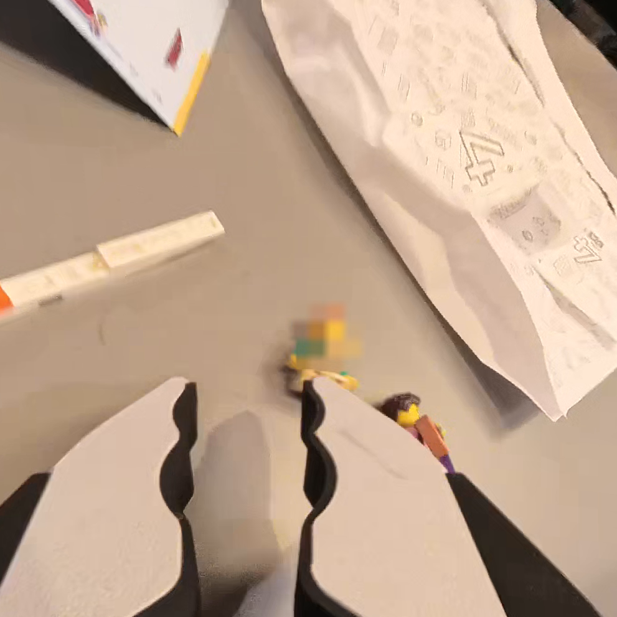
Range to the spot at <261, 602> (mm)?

137 millimetres

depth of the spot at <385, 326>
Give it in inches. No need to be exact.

9 inches

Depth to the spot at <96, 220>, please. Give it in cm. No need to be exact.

18 centimetres

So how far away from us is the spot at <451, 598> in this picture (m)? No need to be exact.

0.07 metres

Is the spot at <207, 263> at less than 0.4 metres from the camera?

yes

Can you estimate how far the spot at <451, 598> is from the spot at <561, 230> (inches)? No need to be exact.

11 inches

